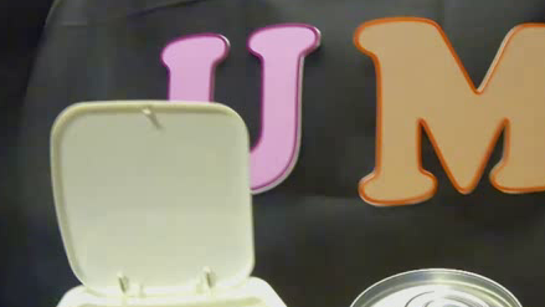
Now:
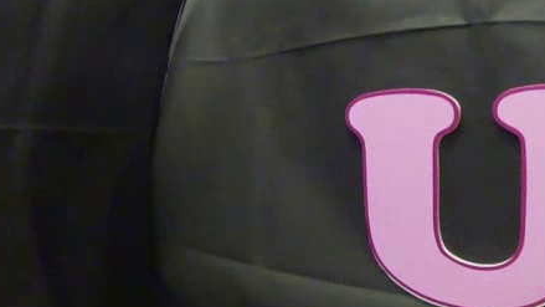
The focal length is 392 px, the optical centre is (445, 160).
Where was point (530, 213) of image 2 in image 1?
[266, 112]
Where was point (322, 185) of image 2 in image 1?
hidden
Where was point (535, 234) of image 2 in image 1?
[269, 127]
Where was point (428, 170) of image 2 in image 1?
[206, 86]
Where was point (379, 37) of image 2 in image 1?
[189, 3]
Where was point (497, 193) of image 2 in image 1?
[245, 99]
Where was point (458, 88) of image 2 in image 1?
[230, 32]
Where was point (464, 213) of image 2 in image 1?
hidden
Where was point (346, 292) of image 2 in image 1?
hidden
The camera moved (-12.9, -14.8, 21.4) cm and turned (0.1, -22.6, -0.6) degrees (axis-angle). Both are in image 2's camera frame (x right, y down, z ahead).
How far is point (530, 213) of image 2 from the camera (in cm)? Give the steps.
In image 1: (266, 112)
Lens distortion: too large to triangulate
Estimated depth ≈ 39.5 cm
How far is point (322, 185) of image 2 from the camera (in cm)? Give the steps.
In image 1: hidden, so can't triangulate
Estimated depth ≈ 48.6 cm
